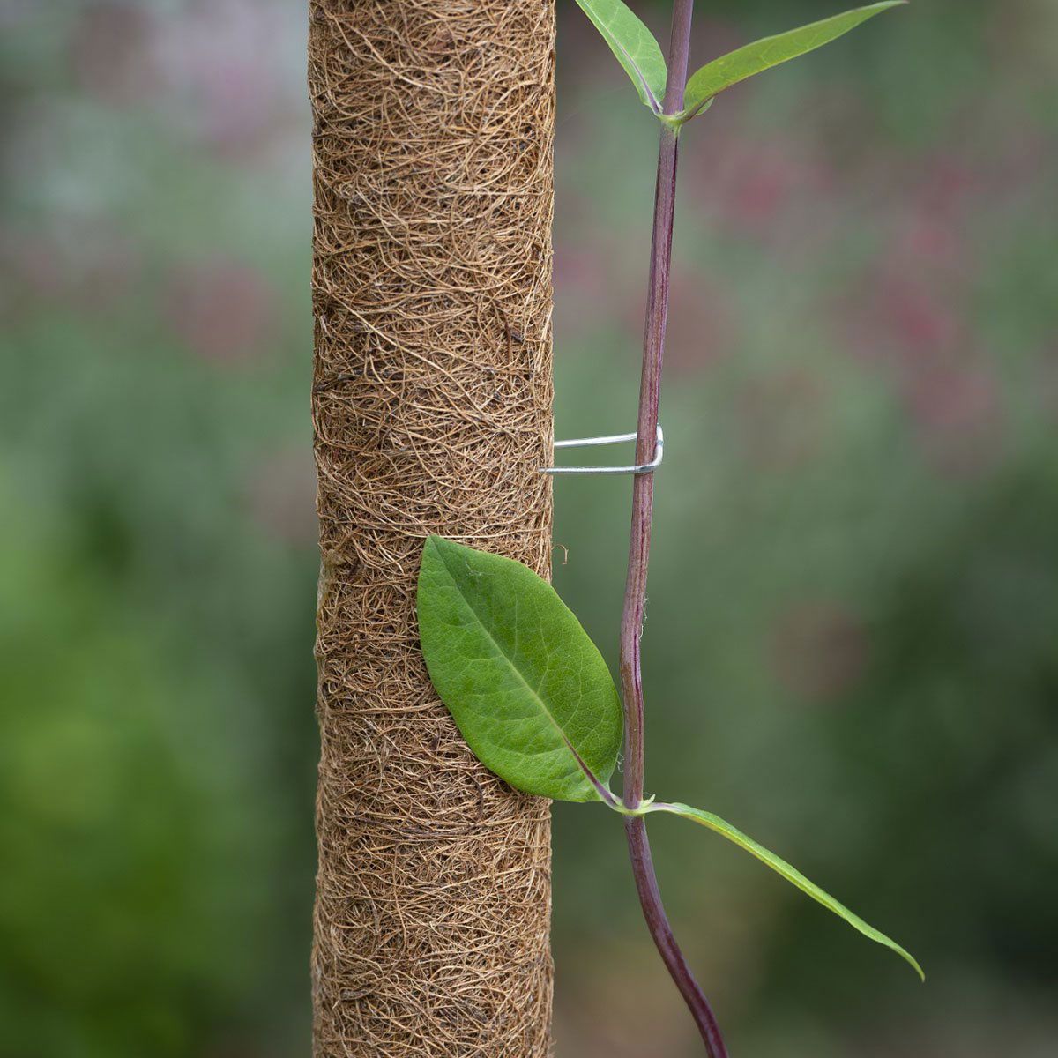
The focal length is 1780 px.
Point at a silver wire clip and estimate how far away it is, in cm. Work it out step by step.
Pixel: (607, 469)
Edge pixels: (540, 467), (663, 450)
Size in pixels = √((663 - 540)² + (467 - 450)²) = 124 px
Real size ≈ 2.1 cm
Depth = focal length × real size / size in pixels = 1780 × 2.1 / 124 = 30.1 cm
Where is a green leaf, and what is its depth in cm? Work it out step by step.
Pixel: (785, 873)
Edge pixels: (656, 800), (925, 974)
Size in pixels = √((925 - 656)² + (974 - 800)²) = 320 px
Real size ≈ 5.1 cm
Depth = focal length × real size / size in pixels = 1780 × 5.1 / 320 = 28.4 cm
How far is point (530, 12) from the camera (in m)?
0.286
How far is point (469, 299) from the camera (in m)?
0.286
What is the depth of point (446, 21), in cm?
27.9
